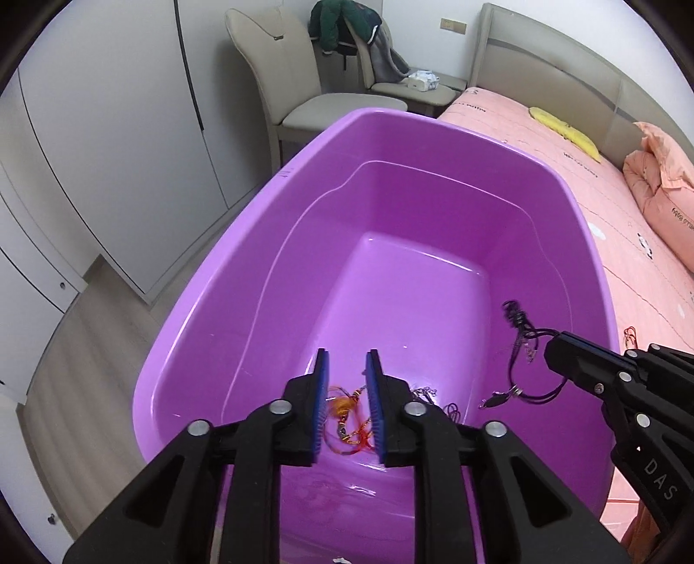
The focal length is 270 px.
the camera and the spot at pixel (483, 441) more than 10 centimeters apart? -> No
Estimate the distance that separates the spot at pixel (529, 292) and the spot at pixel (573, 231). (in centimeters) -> 8.5 centimeters
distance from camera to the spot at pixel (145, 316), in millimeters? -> 845 millimeters
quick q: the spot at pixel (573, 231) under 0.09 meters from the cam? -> No
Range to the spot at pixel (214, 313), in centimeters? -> 12.6 centimeters
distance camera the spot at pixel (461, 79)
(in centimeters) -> 124.6 centimeters
